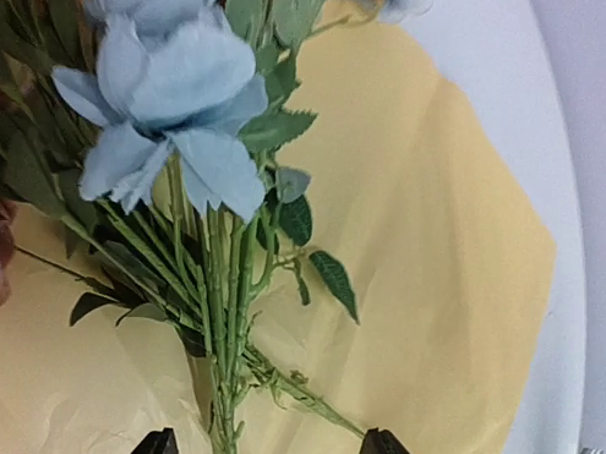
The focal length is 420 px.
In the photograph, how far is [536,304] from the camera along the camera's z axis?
0.372 meters

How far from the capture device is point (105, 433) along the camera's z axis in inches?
6.01

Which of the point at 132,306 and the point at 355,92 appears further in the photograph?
the point at 355,92

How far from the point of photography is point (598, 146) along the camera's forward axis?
45.5cm

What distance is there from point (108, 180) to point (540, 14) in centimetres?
61.9

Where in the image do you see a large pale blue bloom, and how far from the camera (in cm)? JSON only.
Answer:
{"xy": [169, 91], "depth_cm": 10.3}

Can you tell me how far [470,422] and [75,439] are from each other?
0.950 ft

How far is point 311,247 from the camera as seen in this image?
0.220 m

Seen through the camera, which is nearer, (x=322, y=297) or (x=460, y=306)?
(x=322, y=297)

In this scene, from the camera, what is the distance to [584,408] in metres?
0.494

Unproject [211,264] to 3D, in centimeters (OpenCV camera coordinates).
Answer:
(-3.6, 1.5, 16.2)

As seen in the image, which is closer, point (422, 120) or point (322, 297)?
point (322, 297)

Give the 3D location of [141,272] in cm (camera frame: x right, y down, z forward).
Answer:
(-6.3, 1.8, 15.3)

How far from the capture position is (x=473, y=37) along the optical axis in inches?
13.62

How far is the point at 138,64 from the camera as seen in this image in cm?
9.7

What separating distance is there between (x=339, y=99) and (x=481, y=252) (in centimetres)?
17.1

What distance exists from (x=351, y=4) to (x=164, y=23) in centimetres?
19.6

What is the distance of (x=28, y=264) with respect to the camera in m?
0.143
